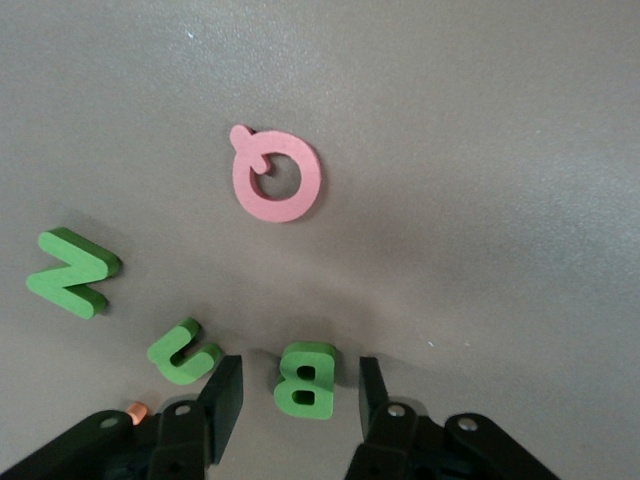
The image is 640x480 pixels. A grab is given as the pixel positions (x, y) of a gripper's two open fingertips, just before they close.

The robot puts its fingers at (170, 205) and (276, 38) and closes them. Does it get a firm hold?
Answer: No

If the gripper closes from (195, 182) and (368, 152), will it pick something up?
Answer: Yes

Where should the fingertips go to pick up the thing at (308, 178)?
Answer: [[248, 90], [305, 243]]

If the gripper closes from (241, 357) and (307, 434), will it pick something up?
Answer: No

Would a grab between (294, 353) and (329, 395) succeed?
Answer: No

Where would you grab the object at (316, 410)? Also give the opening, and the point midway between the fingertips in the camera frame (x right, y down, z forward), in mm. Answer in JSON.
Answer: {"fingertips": [[253, 370], [361, 378]], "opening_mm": 46, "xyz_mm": [-7, 55, 164]}

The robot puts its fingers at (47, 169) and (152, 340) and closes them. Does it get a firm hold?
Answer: No

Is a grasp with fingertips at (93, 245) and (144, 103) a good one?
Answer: No

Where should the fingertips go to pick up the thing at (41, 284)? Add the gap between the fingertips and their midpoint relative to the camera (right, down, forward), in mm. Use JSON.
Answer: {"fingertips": [[22, 184], [126, 352]], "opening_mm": 82, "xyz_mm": [-105, 12, 164]}

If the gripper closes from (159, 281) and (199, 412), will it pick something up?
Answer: Yes

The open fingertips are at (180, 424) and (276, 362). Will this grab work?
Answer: No

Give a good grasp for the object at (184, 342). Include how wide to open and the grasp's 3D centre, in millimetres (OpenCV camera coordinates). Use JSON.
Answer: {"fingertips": [[150, 376], [224, 323]], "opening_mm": 46, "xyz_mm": [-60, 46, 168]}

